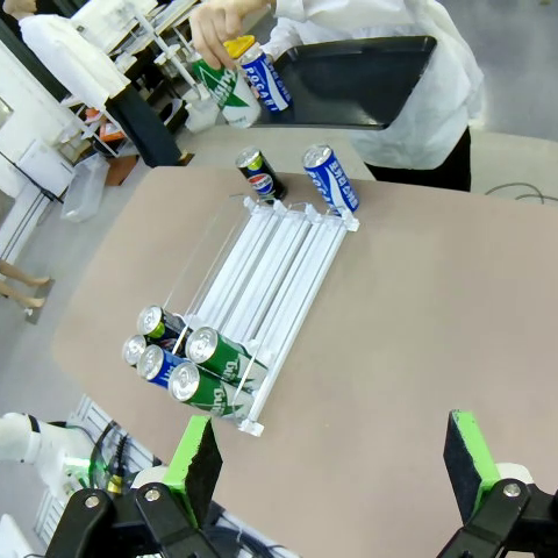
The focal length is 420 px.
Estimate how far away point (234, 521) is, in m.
0.68
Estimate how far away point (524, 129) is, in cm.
177.2
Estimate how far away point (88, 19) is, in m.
2.04
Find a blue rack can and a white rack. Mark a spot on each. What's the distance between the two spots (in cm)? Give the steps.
Blue rack can: pixel (321, 163), depth: about 62.2 cm
White rack: pixel (264, 278), depth: about 71.9 cm
Gap across the image: about 20.0 cm
Depth gap = 71.9 - 62.2 = 9.7 cm
Distance = sqrt(gap across the image^2 + depth gap^2) = sqrt(20.0^2 + 9.7^2) = 22.2 cm
